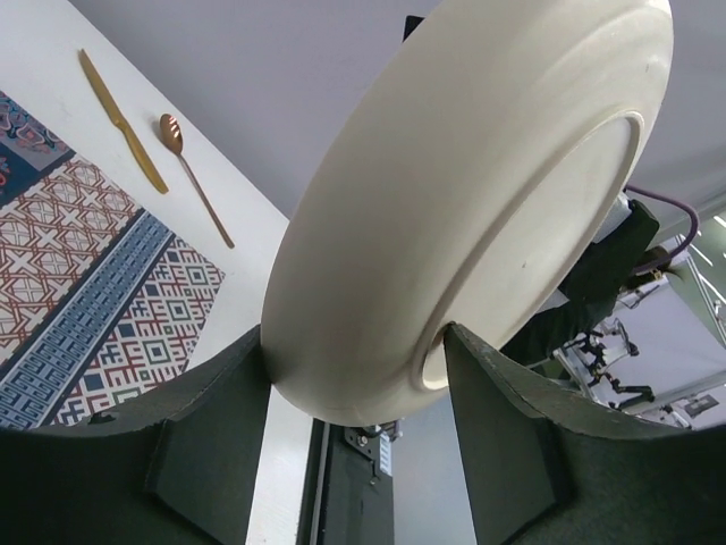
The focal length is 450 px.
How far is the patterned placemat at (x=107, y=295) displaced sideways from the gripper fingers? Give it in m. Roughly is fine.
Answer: The lateral shift required before the jaws line up with the patterned placemat at (x=107, y=295) is 0.25 meters left.
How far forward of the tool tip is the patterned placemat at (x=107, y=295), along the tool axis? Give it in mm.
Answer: Only counting the approach direction, the patterned placemat at (x=107, y=295) is forward of the fingertip plane by 175 millimeters.
